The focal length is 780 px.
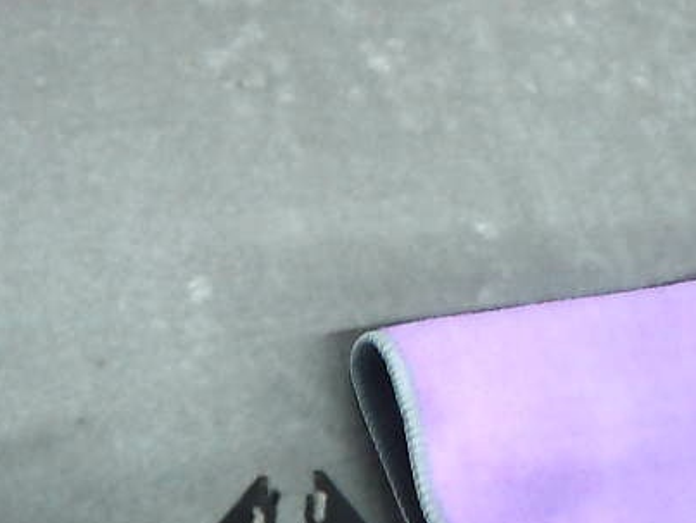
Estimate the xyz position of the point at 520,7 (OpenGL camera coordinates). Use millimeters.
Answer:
(86, 128, -415)

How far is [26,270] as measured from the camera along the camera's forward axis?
0.249m

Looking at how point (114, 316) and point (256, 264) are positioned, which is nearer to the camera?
point (114, 316)

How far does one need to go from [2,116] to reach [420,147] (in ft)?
0.547

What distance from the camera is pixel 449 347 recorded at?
266 mm

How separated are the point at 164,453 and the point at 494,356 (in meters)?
0.117

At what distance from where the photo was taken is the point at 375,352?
0.266 metres

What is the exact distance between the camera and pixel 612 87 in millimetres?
410

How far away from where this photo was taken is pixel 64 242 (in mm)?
259

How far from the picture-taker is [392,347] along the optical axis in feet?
0.835

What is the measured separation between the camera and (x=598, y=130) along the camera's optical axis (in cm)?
38.9

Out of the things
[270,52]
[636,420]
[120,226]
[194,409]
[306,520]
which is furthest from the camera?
[270,52]

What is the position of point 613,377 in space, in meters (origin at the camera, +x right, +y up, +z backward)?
(0.098, -0.043, -0.297)

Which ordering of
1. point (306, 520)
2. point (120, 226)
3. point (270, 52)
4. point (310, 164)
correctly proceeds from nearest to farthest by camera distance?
point (306, 520) < point (120, 226) < point (310, 164) < point (270, 52)

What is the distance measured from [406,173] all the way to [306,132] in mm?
45

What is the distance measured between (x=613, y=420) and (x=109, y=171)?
7.96 inches

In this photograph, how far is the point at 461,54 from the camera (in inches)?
15.00

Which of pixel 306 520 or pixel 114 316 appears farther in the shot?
pixel 114 316

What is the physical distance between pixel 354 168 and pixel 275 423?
117mm

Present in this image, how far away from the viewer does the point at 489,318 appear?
0.282 meters

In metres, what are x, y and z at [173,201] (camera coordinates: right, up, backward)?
(-0.063, 0.022, -0.283)

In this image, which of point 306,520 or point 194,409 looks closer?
point 306,520

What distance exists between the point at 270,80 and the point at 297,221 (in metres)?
0.069
